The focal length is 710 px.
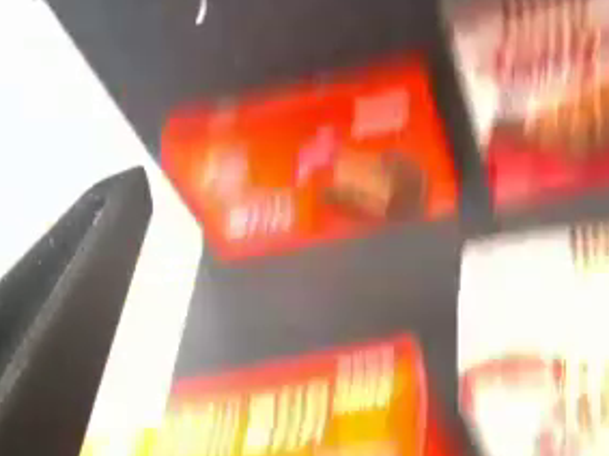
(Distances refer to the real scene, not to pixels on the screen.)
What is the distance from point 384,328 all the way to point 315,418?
0.125m

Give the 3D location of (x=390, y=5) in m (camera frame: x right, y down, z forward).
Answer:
(0.052, -0.133, 0.419)

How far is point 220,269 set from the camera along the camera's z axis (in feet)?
1.650

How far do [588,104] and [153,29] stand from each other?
26.4 centimetres

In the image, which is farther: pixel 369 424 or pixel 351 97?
pixel 351 97

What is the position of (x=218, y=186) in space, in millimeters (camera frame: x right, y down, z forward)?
(-56, -28, 483)

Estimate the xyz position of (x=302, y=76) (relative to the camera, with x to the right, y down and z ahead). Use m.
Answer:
(0.000, -0.098, 0.456)

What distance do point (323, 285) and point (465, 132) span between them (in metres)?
0.138

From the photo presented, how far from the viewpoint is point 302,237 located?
0.496 meters

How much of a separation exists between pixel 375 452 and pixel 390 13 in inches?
10.34

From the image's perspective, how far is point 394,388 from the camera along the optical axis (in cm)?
30.6

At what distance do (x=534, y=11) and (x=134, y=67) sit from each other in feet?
0.822

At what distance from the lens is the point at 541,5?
0.354 metres

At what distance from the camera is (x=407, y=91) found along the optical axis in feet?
1.415

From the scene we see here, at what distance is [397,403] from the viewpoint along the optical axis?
0.976ft

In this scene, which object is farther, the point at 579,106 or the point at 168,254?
the point at 168,254

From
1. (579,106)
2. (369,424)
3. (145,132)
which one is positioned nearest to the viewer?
(369,424)

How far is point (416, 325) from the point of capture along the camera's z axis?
408 mm

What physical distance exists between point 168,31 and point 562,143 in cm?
24.9

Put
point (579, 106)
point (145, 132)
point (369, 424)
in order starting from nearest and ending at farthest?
point (369, 424) < point (579, 106) < point (145, 132)

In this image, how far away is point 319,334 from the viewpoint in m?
0.432

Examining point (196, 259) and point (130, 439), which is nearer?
point (130, 439)

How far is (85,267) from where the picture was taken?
102mm
